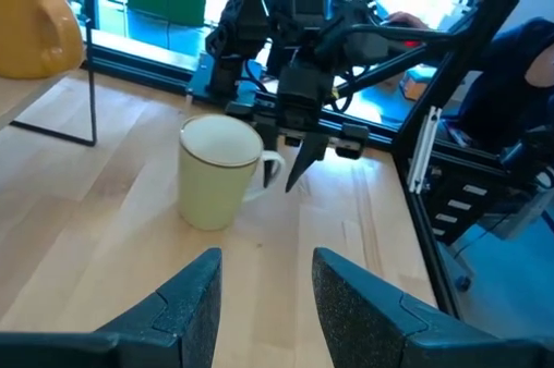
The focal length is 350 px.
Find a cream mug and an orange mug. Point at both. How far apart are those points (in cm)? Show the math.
Cream mug: at (221, 146), depth ≈ 37.9 cm
Orange mug: at (20, 33), depth ≈ 31.8 cm
Offset across the image ≈ 20.5 cm
Depth offset = 37.9 - 31.8 = 6.1 cm
Distance = sqrt(offset across the image^2 + depth offset^2) = sqrt(20.5^2 + 6.1^2) = 21.4 cm
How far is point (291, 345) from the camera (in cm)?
37.4
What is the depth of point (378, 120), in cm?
73.5
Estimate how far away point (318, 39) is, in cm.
44.8
